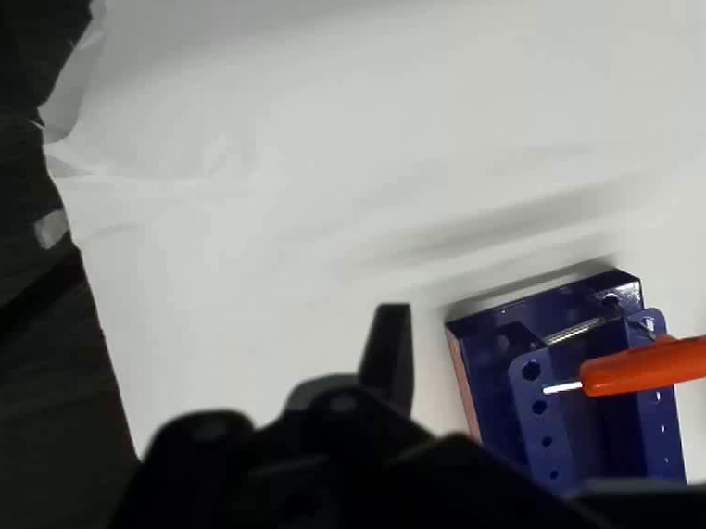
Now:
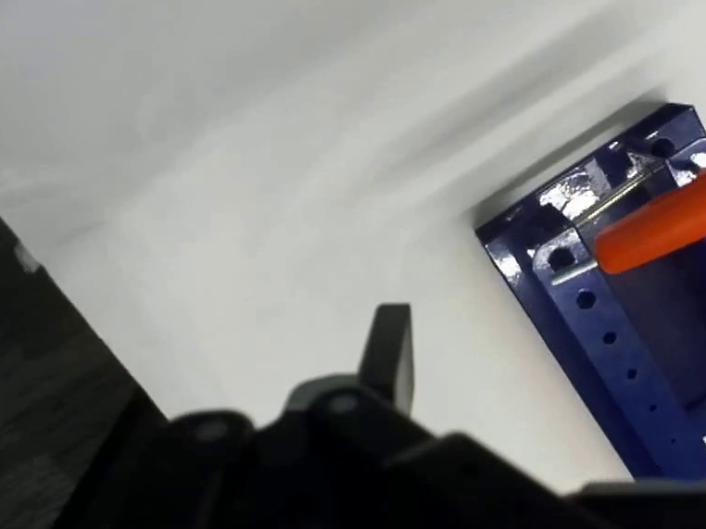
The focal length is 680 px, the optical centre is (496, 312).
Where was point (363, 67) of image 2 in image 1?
[401, 170]
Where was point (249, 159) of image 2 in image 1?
[282, 211]
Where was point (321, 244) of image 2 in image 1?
[317, 297]
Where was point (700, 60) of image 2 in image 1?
[645, 247]
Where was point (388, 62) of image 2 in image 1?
[421, 173]
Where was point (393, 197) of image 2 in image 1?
[389, 277]
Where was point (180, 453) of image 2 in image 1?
on the gripper
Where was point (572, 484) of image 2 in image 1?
out of view
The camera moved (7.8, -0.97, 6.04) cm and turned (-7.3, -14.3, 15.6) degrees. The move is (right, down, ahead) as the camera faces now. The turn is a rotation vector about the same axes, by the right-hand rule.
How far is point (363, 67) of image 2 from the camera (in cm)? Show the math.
Same point in image 1: (401, 170)
Lens distortion: small
With the camera's turn undone = (401, 170) rotated by (7.3, 14.3, -15.6) degrees = (522, 88)
Disparity in x = 522 − 363 = 159 px
Pixels from centre = 522 − 496 = 26 px
Depth = (focal length × move right − pixels from centre × move ahead) / disparity = (680 × 7.8 − 26 × 6.04) / 159 = (5304 − 157.04) / 159 = 5146.96 / 159 = 32.4 cm
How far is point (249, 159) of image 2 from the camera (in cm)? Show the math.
Same point in image 1: (282, 211)
Lens distortion: small
With the camera's turn undone = (282, 211) rotated by (7.3, 14.3, -15.6) degrees = (424, 166)
Disparity in x = 424 − 249 = 175 px
Pixels from centre = 424 − 496 = -72 px
Depth = (focal length × move right − pixels from centre × move ahead) / disparity = (680 × 7.8 − (-72) × 6.04) / 175 = (5304 − (-434.88)) / 175 = 5738.88 / 175 = 32.8 cm
